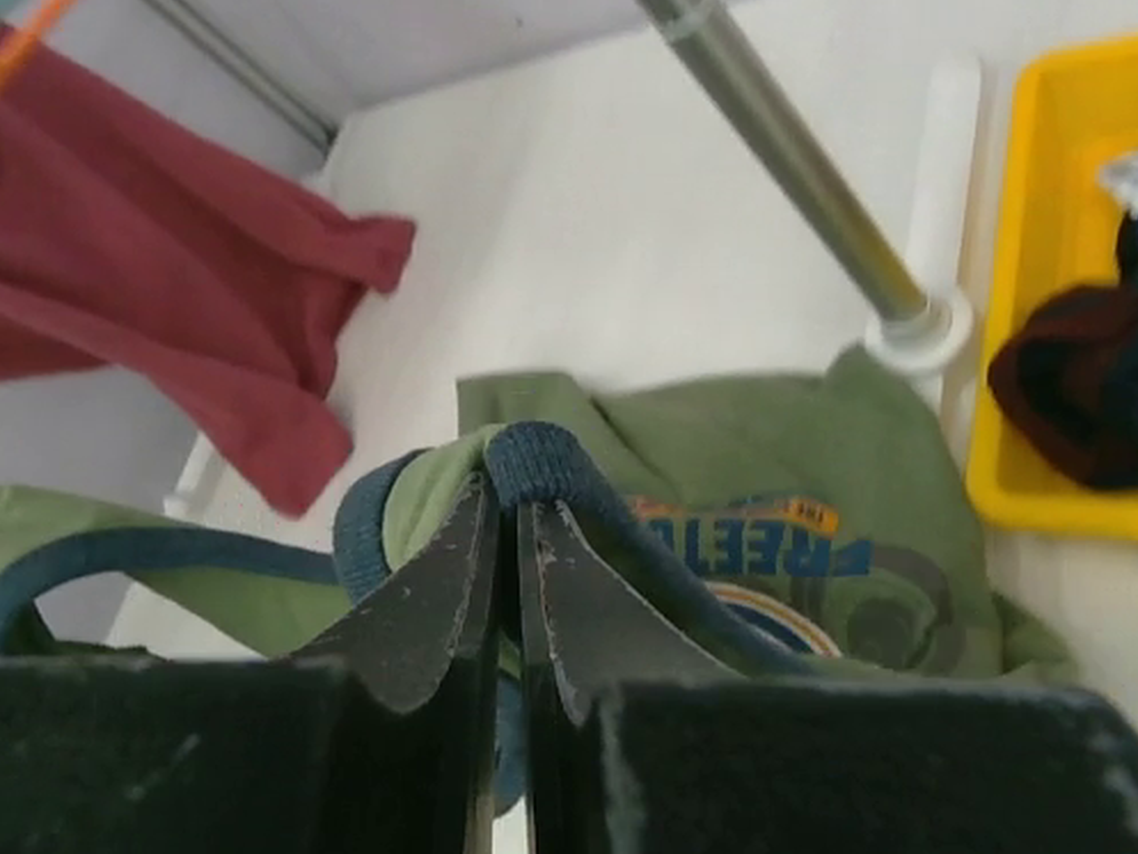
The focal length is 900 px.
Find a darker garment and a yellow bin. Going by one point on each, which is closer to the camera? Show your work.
Darker garment: pixel (95, 236), depth ≈ 67.1 cm
Yellow bin: pixel (1093, 104), depth ≈ 44.9 cm
Compare the depths: 44.9 < 67.1
Closer: yellow bin
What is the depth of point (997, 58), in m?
0.533
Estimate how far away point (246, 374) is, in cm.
69.7
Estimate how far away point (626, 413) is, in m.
0.533
